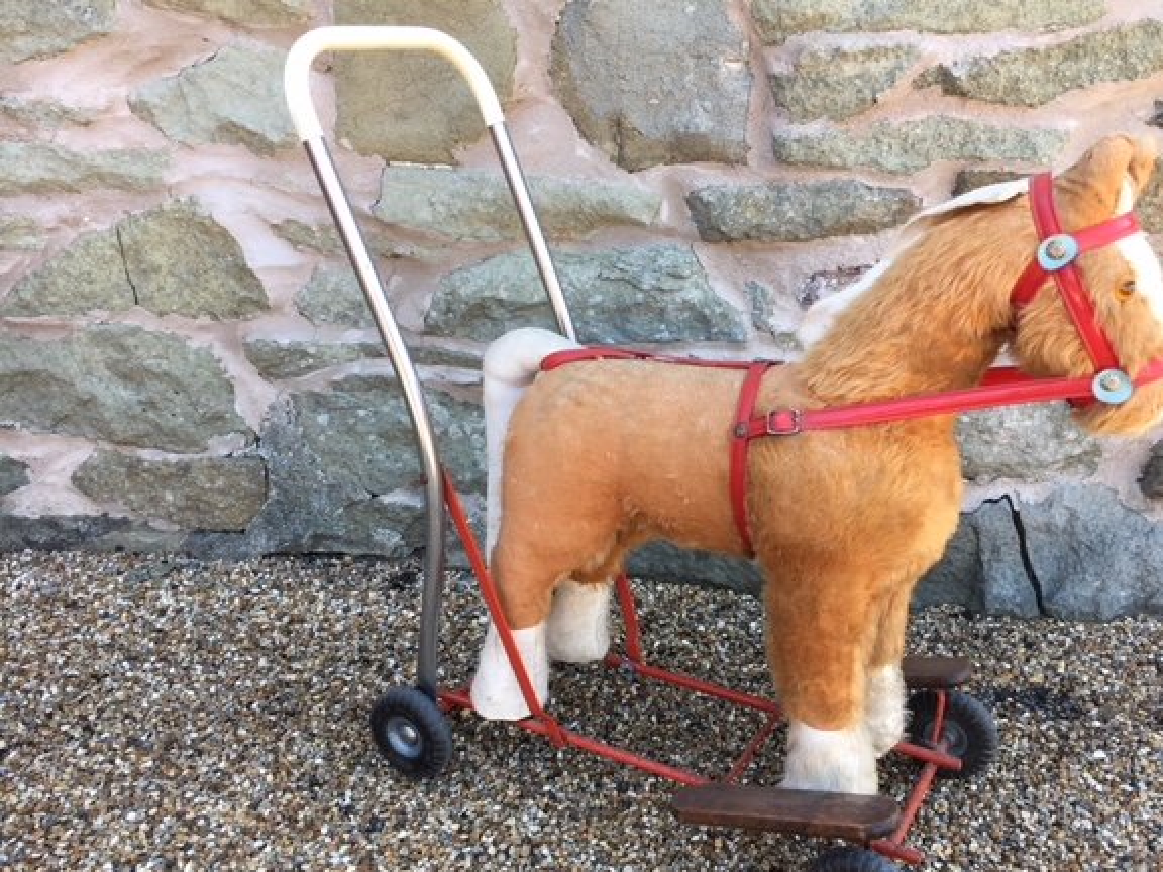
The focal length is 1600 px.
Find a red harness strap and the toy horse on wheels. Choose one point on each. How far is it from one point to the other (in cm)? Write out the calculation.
Red harness strap: pixel (956, 398), depth ≈ 99.5 cm
Toy horse on wheels: pixel (778, 487), depth ≈ 105.5 cm
Gap across the image ≈ 11.9 cm
Depth gap = 105.5 - 99.5 = 6.0 cm
Distance = sqrt(gap across the image^2 + depth gap^2) = sqrt(11.9^2 + 6.0^2) = 13.3 cm
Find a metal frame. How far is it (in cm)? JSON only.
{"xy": [374, 281], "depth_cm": 107.7}
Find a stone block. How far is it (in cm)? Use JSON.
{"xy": [592, 297], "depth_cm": 143.3}
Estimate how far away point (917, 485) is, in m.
1.047
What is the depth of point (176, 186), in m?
1.477
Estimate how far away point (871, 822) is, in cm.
104.4
